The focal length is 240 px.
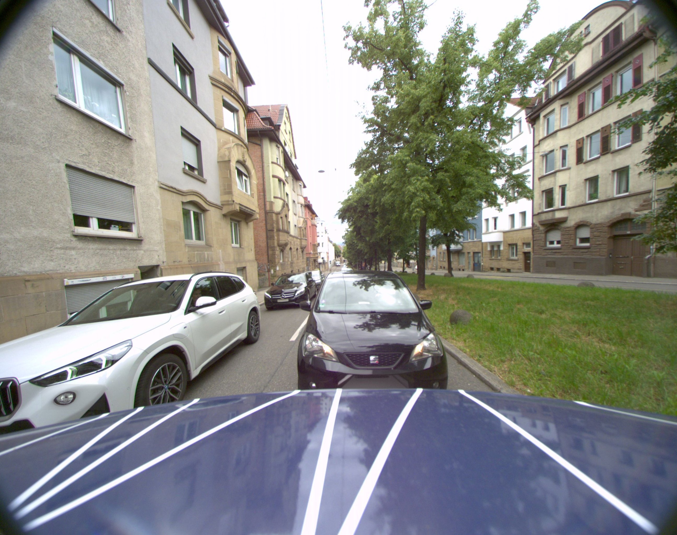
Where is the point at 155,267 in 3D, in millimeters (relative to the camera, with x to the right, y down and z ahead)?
(-6449, -90, 8313)

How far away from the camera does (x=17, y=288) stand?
187 inches

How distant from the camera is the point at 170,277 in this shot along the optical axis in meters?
8.92

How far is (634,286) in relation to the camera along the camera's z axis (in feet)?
40.5

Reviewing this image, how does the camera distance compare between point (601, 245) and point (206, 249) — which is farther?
point (601, 245)

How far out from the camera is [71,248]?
5788 millimetres

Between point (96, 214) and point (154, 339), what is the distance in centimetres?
637

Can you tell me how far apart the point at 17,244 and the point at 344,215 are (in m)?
13.9

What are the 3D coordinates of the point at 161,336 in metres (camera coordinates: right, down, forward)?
(-2.09, 0.77, 2.78)

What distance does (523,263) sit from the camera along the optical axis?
24.6 meters

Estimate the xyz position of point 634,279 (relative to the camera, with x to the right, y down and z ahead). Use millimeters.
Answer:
(18198, 588, 14689)

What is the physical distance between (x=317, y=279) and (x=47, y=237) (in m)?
12.4

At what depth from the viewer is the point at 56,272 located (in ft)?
18.0

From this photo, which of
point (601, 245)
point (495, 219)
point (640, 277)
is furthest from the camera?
point (495, 219)

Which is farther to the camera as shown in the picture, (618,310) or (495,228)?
(495,228)

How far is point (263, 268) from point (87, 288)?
16687 millimetres

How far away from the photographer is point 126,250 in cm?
722

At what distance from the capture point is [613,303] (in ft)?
20.1

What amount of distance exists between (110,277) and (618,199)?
27.0 meters

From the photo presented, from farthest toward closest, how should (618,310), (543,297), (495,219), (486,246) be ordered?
(486,246), (495,219), (543,297), (618,310)

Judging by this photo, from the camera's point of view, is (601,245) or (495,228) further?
(495,228)

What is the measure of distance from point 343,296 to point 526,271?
91.8 ft

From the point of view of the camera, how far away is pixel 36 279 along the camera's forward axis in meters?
5.12
